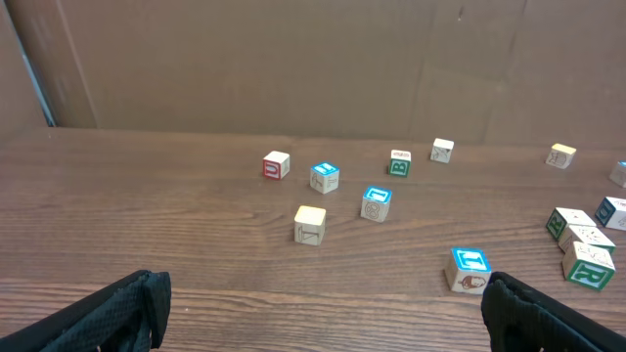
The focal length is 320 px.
Side of the leaf-marked pale cube at x=588, y=263 with respect to the end effector: left or right? Answer: right
Is the white cube at x=325, y=171 less than 50 centimeters away from the gripper tips or not? (Y/N) Answer: Y
How far is the blue-faced cube at x=468, y=268 from me, looking through this camera? Give it in centimetres. Roughly is fine. Answer: 29
how far do I still have to push forward to be even with the leaf-marked pale cube at x=588, y=263
Give it in centimetres. Roughly is fine. Answer: 17
Sideways, where's the blue-faced cube at x=468, y=268 compared to the fingertips? Give it in centimetres. Roughly is fine. Count left as positive. Answer: -14
